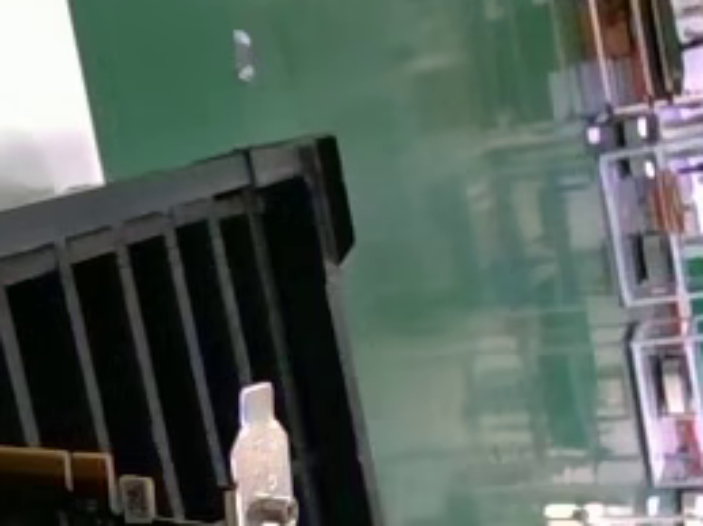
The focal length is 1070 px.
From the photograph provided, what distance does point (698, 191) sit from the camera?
6532 millimetres

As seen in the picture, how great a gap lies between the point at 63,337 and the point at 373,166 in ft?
9.201

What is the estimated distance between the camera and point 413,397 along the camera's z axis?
3.301 metres

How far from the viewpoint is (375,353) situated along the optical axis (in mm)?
3060

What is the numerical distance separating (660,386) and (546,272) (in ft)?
6.529

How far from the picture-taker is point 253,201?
0.538 m

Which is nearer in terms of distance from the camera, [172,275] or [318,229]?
[172,275]

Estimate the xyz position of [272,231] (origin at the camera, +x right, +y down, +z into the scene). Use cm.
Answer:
(-4.1, -1.6, 54.8)

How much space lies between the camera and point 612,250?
623.0 centimetres

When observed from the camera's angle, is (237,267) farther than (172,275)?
Yes

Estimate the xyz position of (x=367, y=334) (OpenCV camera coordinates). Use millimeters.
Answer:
(39, 201, 3030)

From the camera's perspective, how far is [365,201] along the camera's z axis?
3.104 metres

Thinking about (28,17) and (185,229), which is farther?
(28,17)

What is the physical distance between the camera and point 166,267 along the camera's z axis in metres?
0.462

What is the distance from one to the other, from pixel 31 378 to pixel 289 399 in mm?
180

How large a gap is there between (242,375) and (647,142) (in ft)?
20.342

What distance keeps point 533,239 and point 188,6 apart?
9.136ft

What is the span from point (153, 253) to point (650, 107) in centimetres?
621.6

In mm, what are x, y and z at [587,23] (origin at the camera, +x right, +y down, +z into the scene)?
(1311, -1356, 6160)

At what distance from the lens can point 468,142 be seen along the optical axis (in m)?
4.093

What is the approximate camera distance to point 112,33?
77.94 inches
